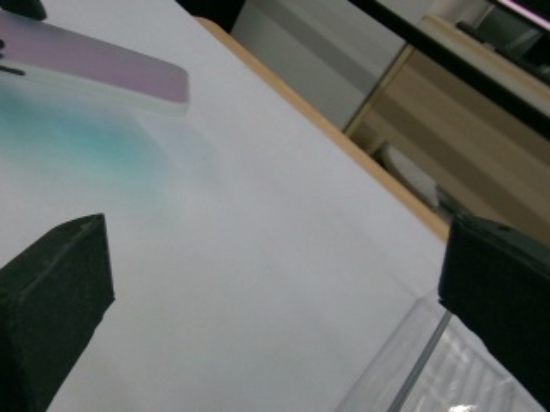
**nearer the camera? the tray at pixel (437, 371) or pixel (298, 345)**
Pixel (298, 345).

**What is the distance between the camera and the case at pixel (81, 64) in cm?**
22.5 cm.

**For this image, determine the depth of pixel (366, 249). In cm, please.**
34.6 cm.

**Find the difference in distance from the camera, pixel (325, 54) versus pixel (100, 72). In cm, please.**
128.0 cm.

**Find out if pixel (193, 206) is farther than 40 cm from the camera
True or false?**
False.

